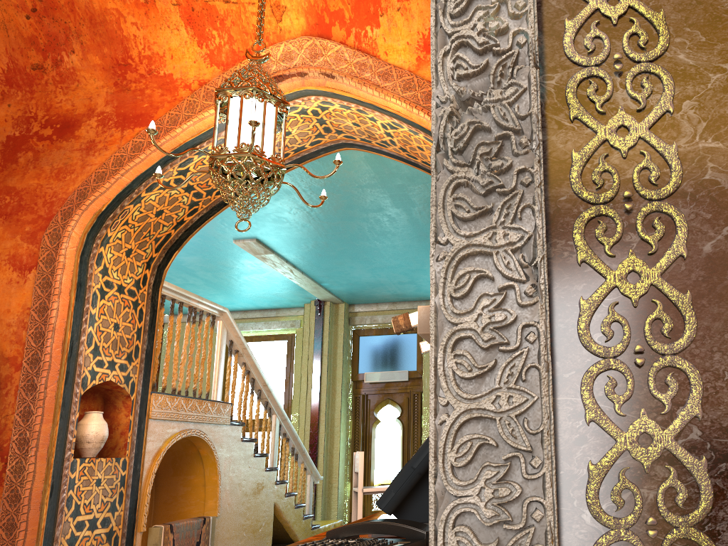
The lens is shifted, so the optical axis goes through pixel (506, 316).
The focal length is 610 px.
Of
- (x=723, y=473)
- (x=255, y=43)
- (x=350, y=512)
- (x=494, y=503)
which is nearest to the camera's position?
(x=494, y=503)

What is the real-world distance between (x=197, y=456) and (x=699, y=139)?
7.09m

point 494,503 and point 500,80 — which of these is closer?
point 494,503

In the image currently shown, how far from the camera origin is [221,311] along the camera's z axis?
7.22 meters

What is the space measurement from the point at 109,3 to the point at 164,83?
70 centimetres

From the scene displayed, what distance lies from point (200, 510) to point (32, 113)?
14.3 ft

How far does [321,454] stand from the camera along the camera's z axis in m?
11.7

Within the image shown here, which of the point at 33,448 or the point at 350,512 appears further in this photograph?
the point at 350,512

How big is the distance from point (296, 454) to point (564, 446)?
9.03 meters

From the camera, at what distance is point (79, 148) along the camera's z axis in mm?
5164

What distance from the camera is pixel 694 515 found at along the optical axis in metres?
1.19

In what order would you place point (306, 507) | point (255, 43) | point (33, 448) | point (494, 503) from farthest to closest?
point (306, 507) > point (33, 448) > point (255, 43) > point (494, 503)

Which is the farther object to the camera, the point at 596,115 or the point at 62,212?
the point at 62,212

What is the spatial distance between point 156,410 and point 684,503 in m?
6.04

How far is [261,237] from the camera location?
8753 millimetres

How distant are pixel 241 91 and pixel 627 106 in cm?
335

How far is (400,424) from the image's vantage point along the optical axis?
41.0 feet

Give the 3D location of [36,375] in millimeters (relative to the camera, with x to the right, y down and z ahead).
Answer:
(-3687, 463, 4726)

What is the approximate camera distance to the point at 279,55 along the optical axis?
502cm

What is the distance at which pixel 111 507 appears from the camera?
5.26 metres

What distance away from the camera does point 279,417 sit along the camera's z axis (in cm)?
873

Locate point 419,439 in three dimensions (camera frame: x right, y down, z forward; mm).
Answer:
(-1800, 2500, 12275)

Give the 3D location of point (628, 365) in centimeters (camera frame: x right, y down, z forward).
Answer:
(25, 10, 126)
